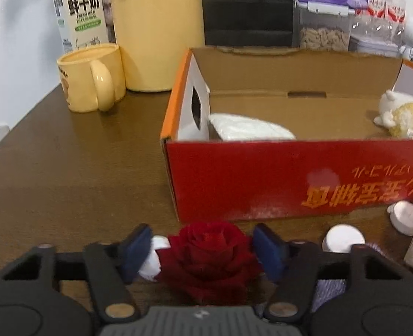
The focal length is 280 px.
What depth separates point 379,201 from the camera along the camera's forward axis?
0.184 meters

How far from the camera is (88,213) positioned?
0.697 ft

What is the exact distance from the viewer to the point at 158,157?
26.8 centimetres

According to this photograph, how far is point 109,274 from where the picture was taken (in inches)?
3.02

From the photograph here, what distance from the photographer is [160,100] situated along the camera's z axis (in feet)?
1.226

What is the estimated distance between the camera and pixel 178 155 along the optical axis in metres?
0.158

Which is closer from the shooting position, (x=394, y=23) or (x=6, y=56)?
(x=394, y=23)

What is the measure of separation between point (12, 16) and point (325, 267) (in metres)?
0.833

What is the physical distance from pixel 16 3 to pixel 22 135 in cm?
48.1

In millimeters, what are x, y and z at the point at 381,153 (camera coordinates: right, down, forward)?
(113, -9, 154)

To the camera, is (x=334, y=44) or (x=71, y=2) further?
(x=334, y=44)

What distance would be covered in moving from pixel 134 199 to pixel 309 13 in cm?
45.0

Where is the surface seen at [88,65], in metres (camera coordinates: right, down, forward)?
(-0.154, -0.134, 0.323)

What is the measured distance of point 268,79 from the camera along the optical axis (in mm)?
358

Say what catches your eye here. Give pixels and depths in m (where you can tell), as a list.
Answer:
- white packet [249, 132]
- red rose [210, 259]: 0.137 m
- white cap [150, 256]
- white lid [343, 238]: 0.166 m
- yellow jug [156, 12]: 0.330 m
- red cardboard box [279, 173]: 0.164 m

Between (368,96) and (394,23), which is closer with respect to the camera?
(368,96)

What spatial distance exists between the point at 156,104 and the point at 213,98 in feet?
0.253

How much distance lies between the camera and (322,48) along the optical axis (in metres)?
0.468
